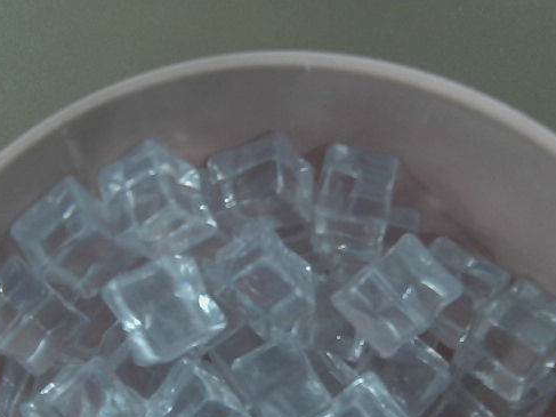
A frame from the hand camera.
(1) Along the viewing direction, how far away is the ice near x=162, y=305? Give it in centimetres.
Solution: 15 cm
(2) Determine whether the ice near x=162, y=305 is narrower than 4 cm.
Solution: yes
